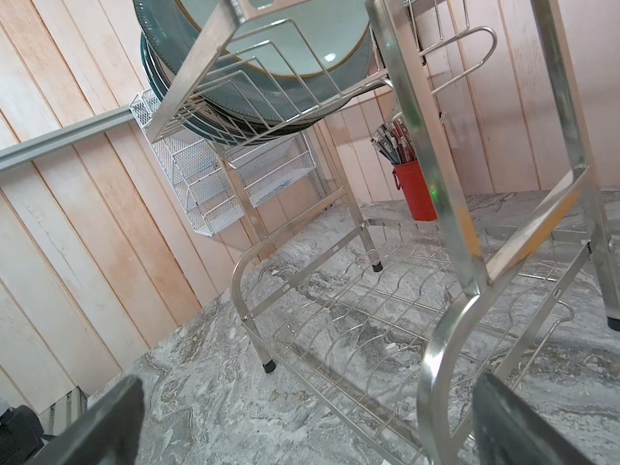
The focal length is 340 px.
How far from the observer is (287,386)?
1.437 feet

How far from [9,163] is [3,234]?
0.127m

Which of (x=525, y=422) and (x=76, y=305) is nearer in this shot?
(x=525, y=422)

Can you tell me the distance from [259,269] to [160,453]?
41.8 cm

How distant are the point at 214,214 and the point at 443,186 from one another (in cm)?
63.9

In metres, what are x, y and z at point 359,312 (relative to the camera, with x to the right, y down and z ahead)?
(0.071, 0.107, 0.502)

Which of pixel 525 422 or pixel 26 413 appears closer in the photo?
pixel 525 422

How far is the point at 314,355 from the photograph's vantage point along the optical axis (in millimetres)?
465

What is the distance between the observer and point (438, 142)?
0.167 metres

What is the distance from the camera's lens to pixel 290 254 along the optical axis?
80.5 centimetres

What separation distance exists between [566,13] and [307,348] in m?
0.568

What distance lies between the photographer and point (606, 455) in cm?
24.6

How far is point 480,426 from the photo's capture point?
0.312ft

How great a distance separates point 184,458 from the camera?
1.357 ft

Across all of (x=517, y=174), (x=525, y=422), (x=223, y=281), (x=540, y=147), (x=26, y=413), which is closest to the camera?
(x=525, y=422)

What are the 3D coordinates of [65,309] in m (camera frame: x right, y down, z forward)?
(-0.498, 0.144, 0.694)

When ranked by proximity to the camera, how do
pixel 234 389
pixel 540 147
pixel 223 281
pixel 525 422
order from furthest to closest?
1. pixel 223 281
2. pixel 540 147
3. pixel 234 389
4. pixel 525 422

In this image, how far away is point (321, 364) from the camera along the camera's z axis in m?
0.446

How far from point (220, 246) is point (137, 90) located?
0.394 meters

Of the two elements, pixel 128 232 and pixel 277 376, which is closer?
pixel 277 376

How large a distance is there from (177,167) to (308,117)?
1.587ft

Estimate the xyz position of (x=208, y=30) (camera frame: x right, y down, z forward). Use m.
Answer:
(-0.047, -0.086, 0.146)

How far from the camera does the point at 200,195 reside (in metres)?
0.746
